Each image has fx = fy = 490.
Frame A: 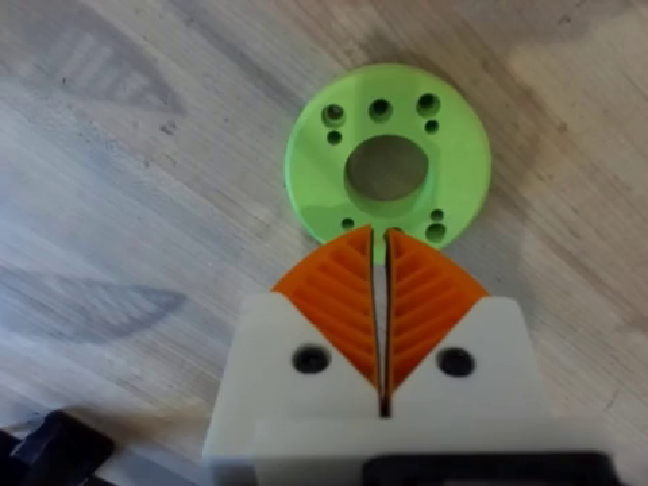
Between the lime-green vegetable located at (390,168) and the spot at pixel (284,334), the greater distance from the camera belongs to the lime-green vegetable located at (390,168).
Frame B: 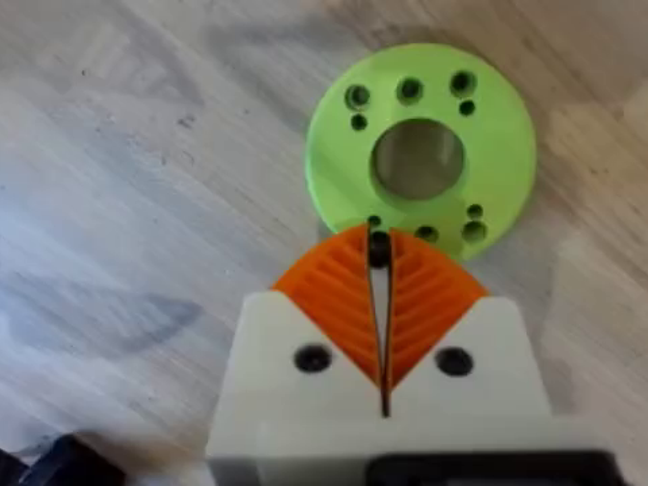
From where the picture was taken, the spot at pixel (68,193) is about 23.7cm away.
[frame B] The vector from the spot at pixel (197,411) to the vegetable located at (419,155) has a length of 18.3cm.
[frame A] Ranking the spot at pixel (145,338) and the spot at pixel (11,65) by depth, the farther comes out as the spot at pixel (145,338).
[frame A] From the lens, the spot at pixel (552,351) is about 27.7cm away.
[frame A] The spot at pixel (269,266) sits 26.1cm from the camera.
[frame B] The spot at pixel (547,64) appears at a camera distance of 18.5cm.
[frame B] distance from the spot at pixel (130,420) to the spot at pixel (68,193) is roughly 13.2cm
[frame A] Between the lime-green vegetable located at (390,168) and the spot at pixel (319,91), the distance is 5.1cm.
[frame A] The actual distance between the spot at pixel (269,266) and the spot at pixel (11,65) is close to 14.1cm.
